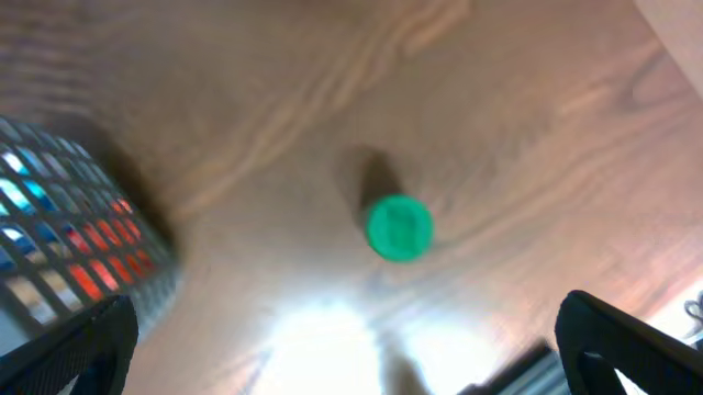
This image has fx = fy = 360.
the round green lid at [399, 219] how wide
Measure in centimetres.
6.5 cm.
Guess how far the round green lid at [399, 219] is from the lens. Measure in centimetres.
34.4 cm.
